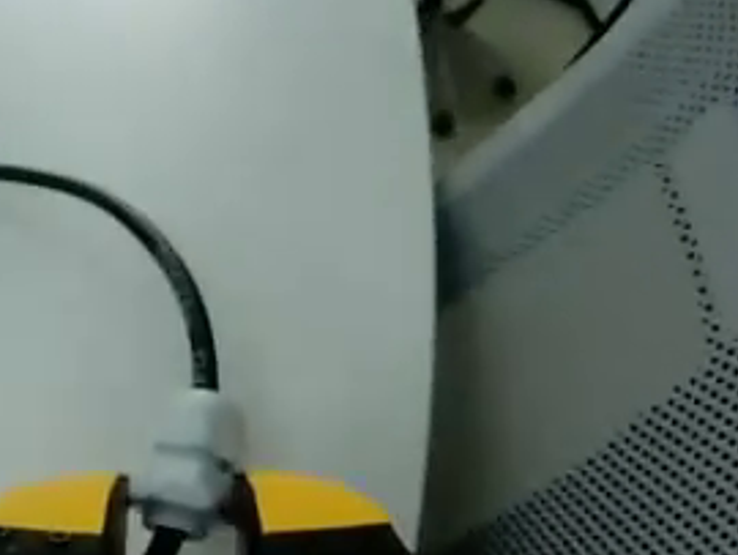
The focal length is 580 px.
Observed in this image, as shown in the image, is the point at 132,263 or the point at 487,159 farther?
the point at 487,159

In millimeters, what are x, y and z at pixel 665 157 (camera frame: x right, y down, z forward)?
(100, -34, 170)

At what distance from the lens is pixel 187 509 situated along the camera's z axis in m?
0.109

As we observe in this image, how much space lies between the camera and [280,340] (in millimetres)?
192

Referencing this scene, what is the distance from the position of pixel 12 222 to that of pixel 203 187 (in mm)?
75

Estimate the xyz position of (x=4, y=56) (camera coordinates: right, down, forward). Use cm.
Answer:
(-16.8, -10.6, 22.0)

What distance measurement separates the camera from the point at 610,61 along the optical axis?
0.188 metres

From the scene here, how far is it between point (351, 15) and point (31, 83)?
0.184 meters

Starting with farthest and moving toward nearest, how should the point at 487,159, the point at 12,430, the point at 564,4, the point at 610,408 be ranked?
1. the point at 564,4
2. the point at 487,159
3. the point at 610,408
4. the point at 12,430

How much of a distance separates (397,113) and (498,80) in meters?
1.445

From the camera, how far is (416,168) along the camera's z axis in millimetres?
256

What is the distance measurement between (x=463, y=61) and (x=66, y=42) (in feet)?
4.882

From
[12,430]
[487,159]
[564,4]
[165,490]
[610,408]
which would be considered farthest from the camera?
[564,4]

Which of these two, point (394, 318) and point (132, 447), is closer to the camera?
point (132, 447)

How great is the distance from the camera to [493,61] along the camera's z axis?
5.356 feet

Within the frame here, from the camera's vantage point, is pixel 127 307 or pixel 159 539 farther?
pixel 127 307

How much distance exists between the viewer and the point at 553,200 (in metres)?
0.207

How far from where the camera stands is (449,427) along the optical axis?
215 millimetres

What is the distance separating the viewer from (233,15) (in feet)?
0.924

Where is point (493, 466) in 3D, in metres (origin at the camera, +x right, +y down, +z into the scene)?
(0.047, 0.066, 0.196)

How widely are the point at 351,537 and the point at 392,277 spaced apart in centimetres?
14.1

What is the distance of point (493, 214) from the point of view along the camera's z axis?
0.229 m

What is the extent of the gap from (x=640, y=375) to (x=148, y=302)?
16.1 centimetres
